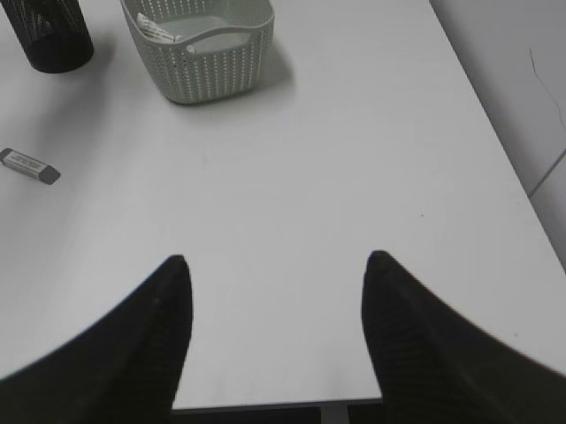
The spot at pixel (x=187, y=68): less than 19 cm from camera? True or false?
False
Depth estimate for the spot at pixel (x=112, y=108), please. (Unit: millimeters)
490 mm
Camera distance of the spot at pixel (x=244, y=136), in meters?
0.468 m
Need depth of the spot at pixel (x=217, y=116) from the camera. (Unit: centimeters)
48.6 cm
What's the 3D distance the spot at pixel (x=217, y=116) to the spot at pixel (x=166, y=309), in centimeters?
41.1 cm
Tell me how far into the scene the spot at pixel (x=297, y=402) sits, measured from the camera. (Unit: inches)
12.2 in
